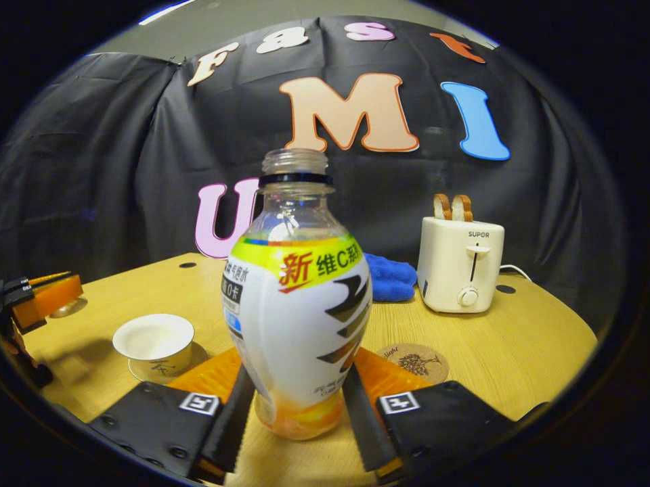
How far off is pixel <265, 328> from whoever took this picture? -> ~6.1 centimeters.
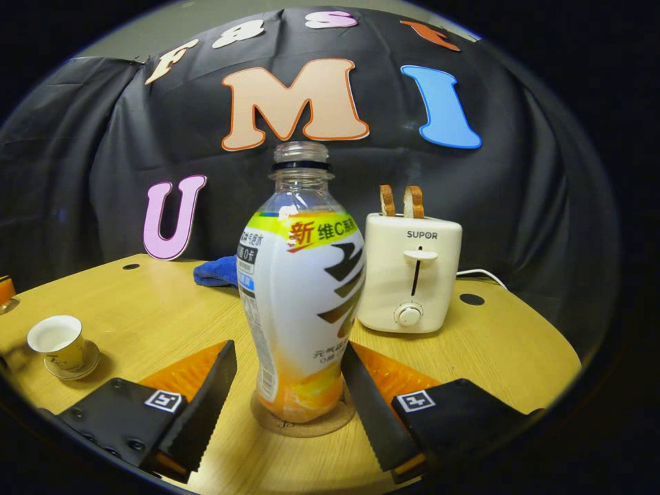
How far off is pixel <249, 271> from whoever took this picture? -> ~8.6 centimeters.
